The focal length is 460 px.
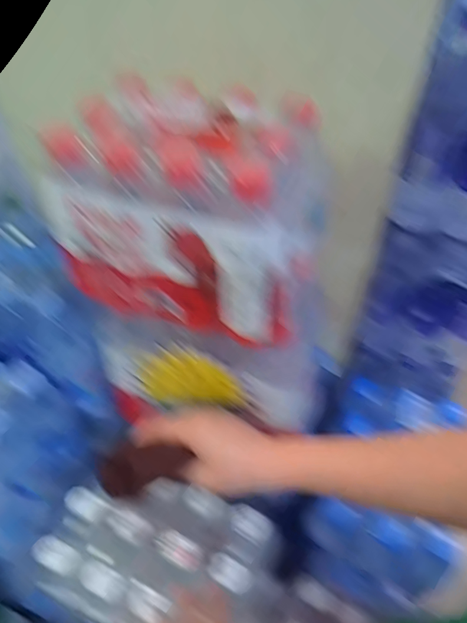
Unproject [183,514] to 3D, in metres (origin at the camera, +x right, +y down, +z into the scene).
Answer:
(-0.062, 0.252, 0.578)

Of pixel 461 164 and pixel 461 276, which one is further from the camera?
pixel 461 276

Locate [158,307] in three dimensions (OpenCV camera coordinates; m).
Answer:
(-0.075, -0.004, 0.464)

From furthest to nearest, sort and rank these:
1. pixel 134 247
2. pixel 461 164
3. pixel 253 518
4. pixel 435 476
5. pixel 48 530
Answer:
pixel 48 530
pixel 253 518
pixel 461 164
pixel 134 247
pixel 435 476

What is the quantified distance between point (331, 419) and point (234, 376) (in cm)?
24.8

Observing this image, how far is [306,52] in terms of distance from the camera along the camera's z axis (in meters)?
0.568

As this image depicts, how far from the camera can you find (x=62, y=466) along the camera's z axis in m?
0.645

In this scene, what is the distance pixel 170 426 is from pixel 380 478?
18.9 centimetres

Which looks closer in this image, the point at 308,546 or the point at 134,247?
the point at 134,247

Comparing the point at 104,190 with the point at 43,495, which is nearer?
the point at 104,190

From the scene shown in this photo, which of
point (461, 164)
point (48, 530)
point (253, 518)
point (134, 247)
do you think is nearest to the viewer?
point (134, 247)

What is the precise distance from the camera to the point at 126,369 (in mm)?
557

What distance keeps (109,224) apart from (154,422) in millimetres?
187

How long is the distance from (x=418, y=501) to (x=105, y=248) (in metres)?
0.354

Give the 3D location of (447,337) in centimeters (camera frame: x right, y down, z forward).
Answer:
(31.1, 3.8, 67.4)

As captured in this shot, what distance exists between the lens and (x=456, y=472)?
0.364 m

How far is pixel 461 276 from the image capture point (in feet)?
1.934

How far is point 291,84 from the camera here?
60.7 cm

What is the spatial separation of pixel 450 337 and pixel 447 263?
13.2cm

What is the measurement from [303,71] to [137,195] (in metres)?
0.322

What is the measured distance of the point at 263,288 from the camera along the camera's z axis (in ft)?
1.260

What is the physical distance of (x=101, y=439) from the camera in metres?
0.694

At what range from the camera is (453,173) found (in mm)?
503
